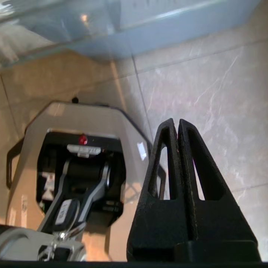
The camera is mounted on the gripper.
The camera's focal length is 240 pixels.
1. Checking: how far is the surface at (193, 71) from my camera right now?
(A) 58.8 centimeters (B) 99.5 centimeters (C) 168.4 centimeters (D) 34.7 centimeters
B
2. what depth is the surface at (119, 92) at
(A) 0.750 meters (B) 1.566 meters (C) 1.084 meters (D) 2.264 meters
C
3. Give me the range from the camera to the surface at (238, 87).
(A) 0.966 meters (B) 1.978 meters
A
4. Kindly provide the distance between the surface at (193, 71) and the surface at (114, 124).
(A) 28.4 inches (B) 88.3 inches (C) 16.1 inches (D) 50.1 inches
C
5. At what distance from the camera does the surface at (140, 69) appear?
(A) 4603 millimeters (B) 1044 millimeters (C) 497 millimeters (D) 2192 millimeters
B
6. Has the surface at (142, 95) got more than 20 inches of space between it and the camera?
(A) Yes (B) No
A
